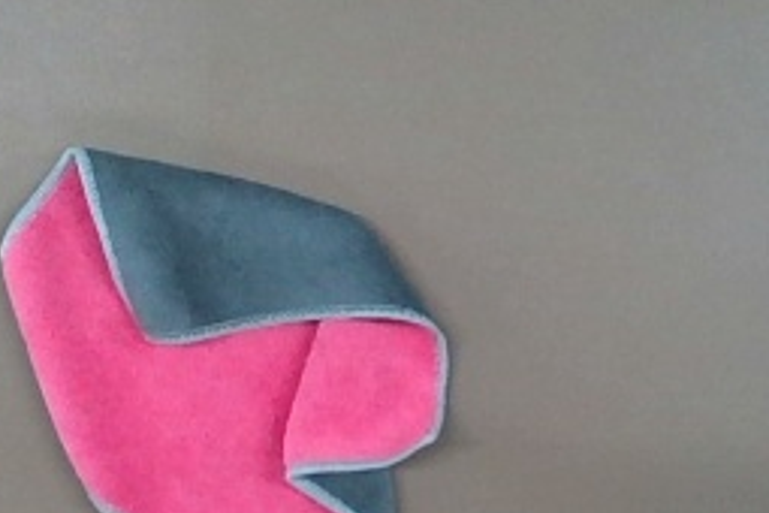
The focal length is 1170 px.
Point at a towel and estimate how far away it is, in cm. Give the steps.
Position in the image: (218, 396)
Edges: (23, 209), (396, 495)
Size in pixels = √((396 - 23)² + (495 - 209)²) = 470 px
Real size ≈ 22.3 cm
Distance from the camera = focal length × real size / size in pixels = 1170 × 22.3 / 470 = 55.5 cm
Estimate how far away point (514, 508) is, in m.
0.572
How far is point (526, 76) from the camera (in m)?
0.535
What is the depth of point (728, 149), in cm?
53.9
